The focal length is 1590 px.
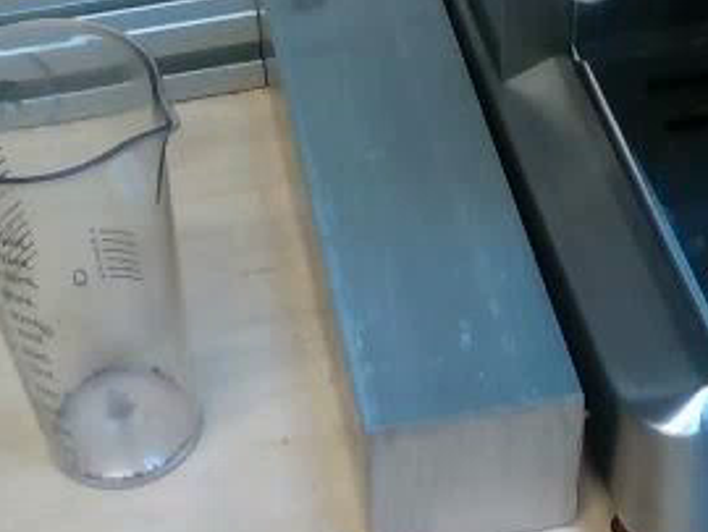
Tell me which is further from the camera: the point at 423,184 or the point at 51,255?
the point at 423,184

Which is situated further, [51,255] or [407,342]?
[407,342]

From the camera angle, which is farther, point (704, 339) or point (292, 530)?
point (292, 530)

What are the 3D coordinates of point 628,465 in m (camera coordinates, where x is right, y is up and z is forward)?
(0.062, -0.045, 0.359)

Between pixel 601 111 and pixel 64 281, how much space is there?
150 millimetres

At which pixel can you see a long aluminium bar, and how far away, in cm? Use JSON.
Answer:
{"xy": [405, 179], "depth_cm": 40.7}

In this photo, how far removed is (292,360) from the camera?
435 mm

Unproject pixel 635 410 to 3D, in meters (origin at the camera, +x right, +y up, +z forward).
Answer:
(0.063, -0.032, 0.353)

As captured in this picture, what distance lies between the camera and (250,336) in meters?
0.441

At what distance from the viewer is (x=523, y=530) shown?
38.9 cm

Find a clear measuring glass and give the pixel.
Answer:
(64, 260)

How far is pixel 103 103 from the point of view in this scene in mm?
360

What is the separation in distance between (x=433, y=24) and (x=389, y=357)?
12.4 cm

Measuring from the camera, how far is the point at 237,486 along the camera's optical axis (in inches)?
15.99

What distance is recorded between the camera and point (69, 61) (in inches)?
14.07

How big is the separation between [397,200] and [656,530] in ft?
0.343

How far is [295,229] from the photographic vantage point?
1.539ft

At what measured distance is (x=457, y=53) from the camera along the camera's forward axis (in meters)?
0.441
